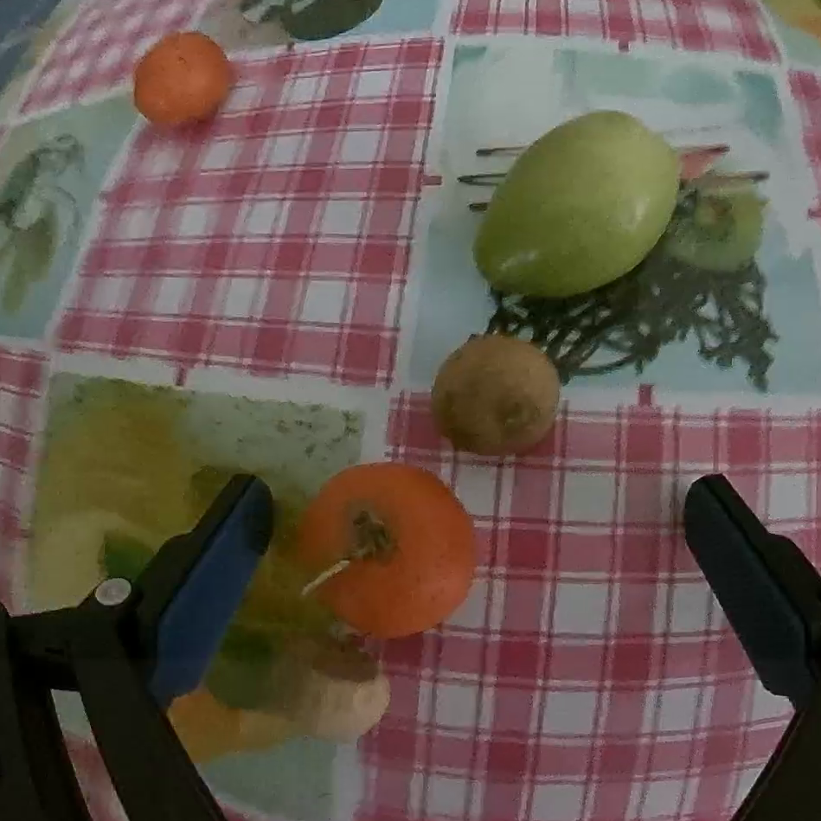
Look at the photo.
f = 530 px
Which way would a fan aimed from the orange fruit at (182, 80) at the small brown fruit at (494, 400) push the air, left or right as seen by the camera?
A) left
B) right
B

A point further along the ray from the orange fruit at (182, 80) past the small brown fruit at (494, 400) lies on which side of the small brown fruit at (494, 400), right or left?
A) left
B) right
B

